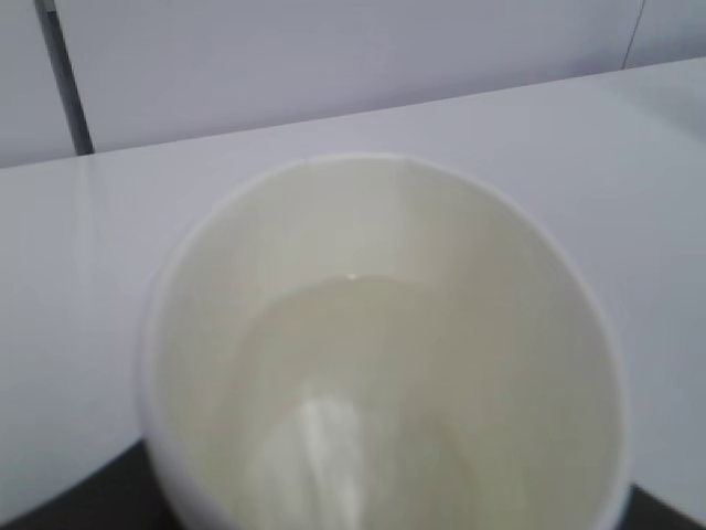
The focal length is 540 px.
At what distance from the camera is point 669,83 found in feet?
1.280

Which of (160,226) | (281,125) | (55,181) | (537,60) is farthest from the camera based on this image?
(537,60)

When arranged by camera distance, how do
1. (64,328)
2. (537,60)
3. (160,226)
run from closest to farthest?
1. (64,328)
2. (160,226)
3. (537,60)

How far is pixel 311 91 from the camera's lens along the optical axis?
1.061 feet

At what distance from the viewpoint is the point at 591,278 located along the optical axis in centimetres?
21.2

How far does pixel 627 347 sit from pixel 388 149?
15.9 centimetres

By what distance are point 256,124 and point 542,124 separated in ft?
0.560

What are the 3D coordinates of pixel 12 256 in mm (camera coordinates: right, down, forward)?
(-130, 4, 210)

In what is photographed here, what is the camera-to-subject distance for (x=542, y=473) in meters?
0.080

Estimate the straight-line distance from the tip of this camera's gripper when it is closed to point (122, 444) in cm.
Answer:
7.3

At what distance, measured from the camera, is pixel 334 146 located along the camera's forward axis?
29.5 cm

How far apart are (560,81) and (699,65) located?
130 mm

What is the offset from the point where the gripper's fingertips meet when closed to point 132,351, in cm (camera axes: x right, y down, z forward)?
(-7.2, 0.2, 5.3)

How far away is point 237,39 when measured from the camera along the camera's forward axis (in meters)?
0.286

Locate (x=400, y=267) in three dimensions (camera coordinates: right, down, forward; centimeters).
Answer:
(1.1, 0.5, 12.3)

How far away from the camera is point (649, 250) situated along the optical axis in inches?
9.01

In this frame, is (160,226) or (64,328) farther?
(160,226)

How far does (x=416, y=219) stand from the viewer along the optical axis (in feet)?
0.379

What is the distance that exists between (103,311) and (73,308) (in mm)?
10

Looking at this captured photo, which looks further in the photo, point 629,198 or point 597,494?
point 629,198

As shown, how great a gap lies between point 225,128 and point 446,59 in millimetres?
149

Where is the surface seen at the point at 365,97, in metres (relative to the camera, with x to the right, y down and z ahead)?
(0.008, -0.094, 0.343)

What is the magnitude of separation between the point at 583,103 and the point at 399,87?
0.396 ft

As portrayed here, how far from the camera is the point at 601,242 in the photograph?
232 millimetres

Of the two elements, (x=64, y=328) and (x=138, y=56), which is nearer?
(x=64, y=328)

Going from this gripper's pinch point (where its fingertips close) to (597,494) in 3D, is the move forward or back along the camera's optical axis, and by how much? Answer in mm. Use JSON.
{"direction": "back", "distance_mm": 47}

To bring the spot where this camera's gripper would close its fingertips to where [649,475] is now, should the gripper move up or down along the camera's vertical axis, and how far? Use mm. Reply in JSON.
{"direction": "down", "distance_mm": 29}
